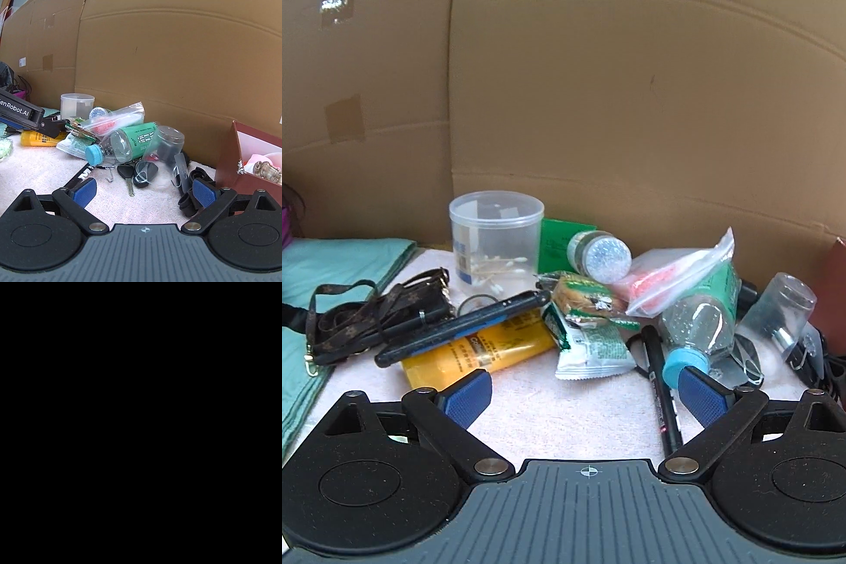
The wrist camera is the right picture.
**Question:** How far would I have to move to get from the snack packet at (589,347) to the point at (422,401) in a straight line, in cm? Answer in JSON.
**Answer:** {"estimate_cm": 16}

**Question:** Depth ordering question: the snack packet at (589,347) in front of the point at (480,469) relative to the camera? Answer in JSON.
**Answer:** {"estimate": false}

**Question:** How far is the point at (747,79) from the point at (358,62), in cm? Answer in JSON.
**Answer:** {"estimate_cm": 43}

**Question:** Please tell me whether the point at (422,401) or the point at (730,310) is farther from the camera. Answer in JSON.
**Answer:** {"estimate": "point at (730,310)"}

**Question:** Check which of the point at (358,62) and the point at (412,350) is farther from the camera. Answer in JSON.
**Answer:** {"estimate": "point at (358,62)"}

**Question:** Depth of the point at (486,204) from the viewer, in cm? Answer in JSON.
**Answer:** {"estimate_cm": 32}

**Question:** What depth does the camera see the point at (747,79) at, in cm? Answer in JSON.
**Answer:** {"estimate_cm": 23}

